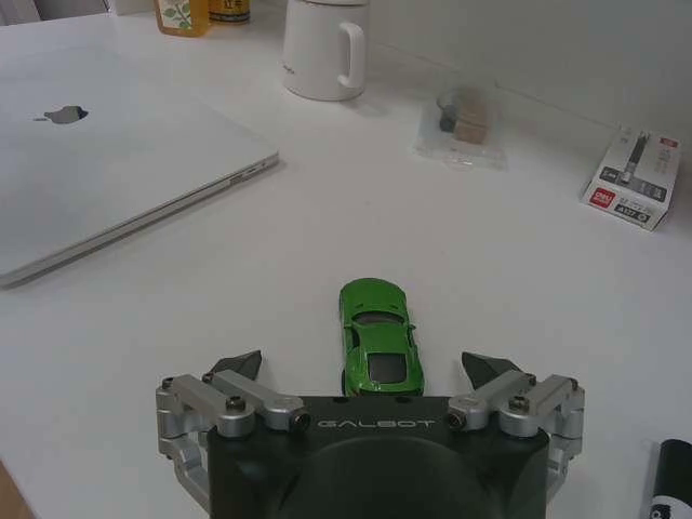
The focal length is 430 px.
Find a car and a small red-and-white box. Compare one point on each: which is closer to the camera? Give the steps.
Car: pixel (380, 338), depth ≈ 20.7 cm
Small red-and-white box: pixel (639, 177), depth ≈ 34.9 cm
Compare the depths: 20.7 < 34.9
Answer: car
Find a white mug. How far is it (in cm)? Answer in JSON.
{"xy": [321, 48], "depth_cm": 41.1}
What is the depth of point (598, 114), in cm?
47.3
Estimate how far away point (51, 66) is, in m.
0.430
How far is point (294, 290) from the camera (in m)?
0.256
